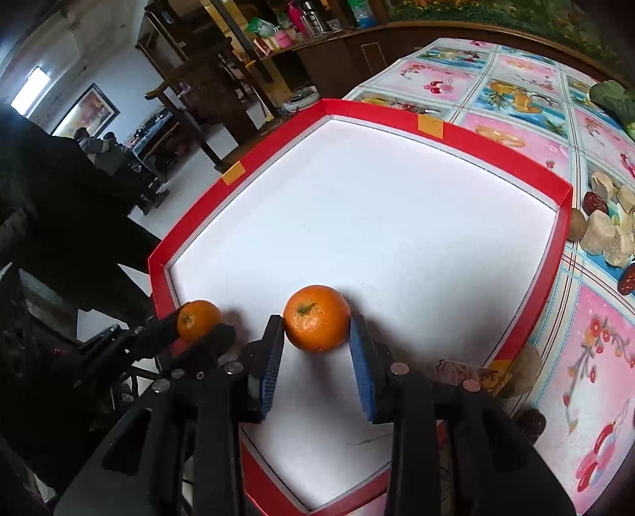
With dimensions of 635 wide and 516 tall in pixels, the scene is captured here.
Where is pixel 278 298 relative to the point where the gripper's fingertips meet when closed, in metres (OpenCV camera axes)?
(-0.025, -0.012, 0.030)

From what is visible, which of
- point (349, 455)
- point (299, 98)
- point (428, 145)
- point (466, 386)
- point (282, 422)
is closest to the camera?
point (466, 386)

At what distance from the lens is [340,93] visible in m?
1.287

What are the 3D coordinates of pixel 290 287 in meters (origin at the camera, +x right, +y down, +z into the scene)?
(-0.016, 0.017, 0.160)

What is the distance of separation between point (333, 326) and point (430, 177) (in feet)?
0.433

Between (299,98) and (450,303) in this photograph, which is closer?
(450,303)

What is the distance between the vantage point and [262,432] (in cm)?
12.0

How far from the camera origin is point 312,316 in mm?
108

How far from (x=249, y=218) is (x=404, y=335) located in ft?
0.525

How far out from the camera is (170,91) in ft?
9.923

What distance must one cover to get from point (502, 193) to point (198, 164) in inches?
122.71

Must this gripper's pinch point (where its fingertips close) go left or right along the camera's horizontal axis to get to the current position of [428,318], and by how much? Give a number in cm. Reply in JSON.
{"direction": "right", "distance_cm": 6.0}

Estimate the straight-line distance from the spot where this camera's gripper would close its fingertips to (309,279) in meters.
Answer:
0.038

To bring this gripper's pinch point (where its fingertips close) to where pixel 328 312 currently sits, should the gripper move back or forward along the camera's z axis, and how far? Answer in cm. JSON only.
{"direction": "back", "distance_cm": 2.1}

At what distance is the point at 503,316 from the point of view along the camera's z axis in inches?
3.99

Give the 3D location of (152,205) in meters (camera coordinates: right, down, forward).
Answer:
(-2.080, -0.729, 2.588)

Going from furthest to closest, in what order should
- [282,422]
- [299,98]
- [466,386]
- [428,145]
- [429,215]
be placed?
1. [299,98]
2. [428,145]
3. [429,215]
4. [282,422]
5. [466,386]

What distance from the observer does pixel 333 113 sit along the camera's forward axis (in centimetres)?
24.0

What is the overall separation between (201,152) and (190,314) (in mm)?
3373

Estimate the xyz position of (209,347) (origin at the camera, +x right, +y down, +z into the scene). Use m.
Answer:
(-0.059, 0.048, 0.122)

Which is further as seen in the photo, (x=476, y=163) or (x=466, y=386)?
(x=476, y=163)

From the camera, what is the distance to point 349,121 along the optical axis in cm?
23.3

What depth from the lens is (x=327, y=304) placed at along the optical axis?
0.361ft

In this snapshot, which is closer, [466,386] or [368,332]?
[466,386]

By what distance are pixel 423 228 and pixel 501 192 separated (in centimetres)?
7.1

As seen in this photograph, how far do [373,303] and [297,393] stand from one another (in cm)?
6.8

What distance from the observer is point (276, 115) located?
1.029 metres
